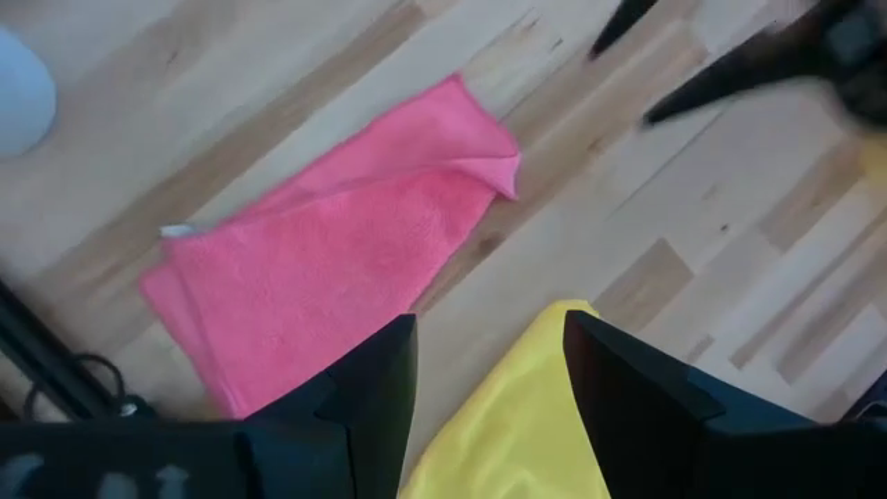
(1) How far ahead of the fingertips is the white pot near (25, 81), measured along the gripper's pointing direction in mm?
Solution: 226 millimetres.
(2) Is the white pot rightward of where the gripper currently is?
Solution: No.
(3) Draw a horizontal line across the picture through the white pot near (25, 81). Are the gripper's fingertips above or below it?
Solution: Below.
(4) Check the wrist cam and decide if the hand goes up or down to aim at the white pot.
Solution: Up.
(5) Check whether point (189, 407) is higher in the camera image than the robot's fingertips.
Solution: No.
